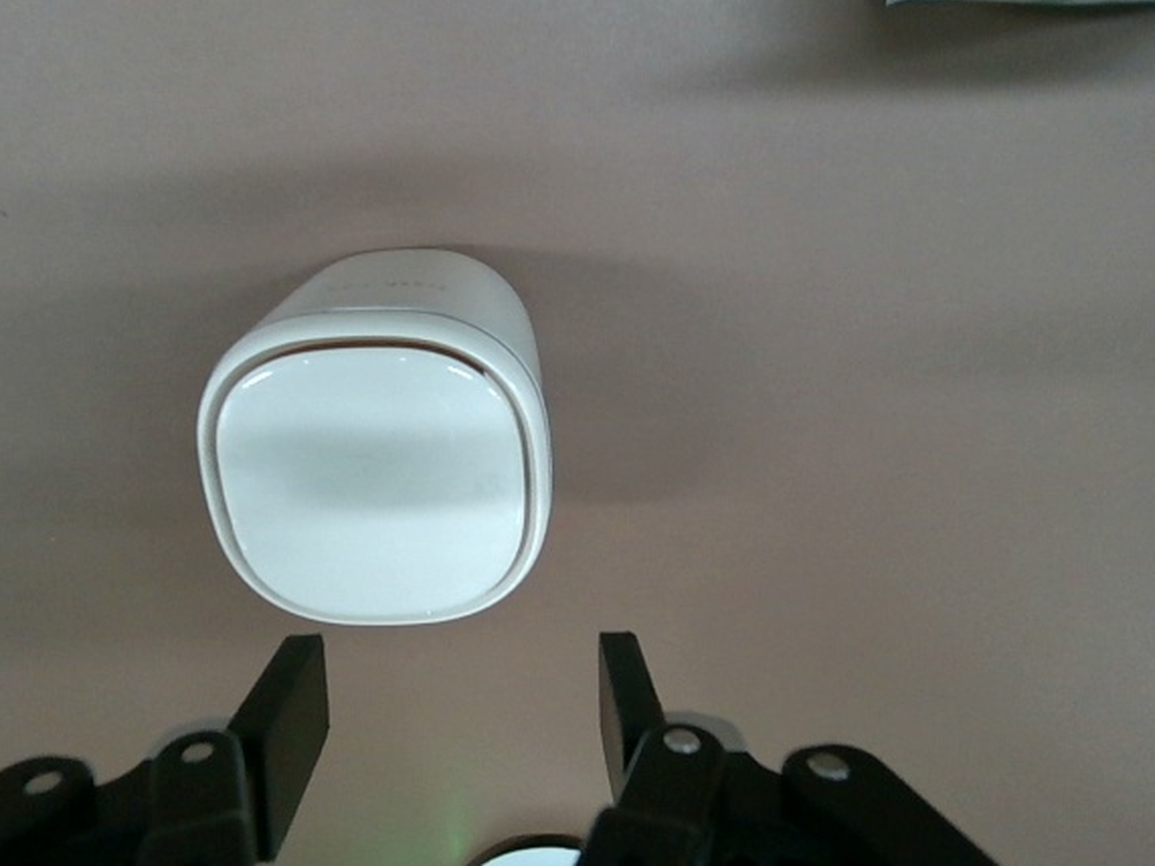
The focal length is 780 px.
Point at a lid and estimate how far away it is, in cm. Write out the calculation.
Position in the image: (375, 472)
Edge pixels: (219, 482), (528, 482)
Size in pixels = 528 - 219 = 309 px
Real size ≈ 11.8 cm
Distance from the camera = focal length * real size / size in pixels = 780 * 11.8 / 309 = 29.8 cm
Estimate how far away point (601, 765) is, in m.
0.538
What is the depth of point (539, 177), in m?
0.384
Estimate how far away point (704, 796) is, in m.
0.096
